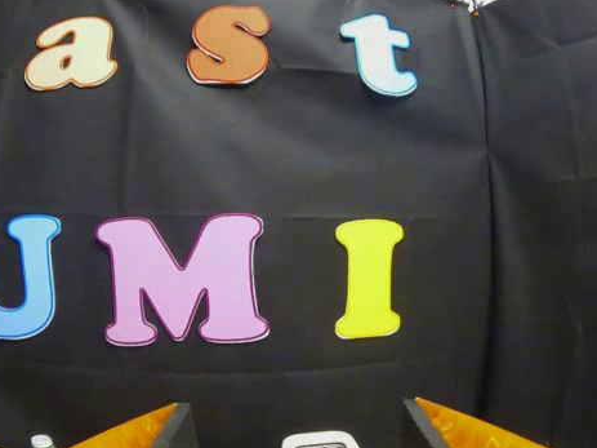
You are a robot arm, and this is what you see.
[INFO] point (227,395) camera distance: 35in
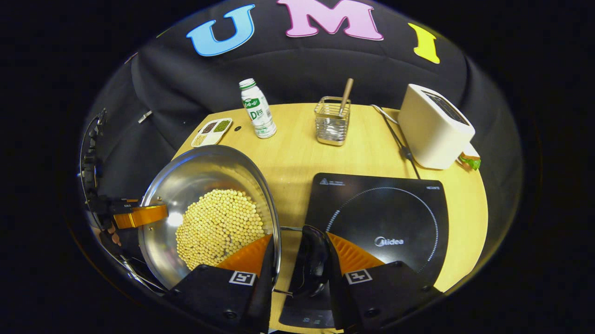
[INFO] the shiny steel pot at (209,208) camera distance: 8in
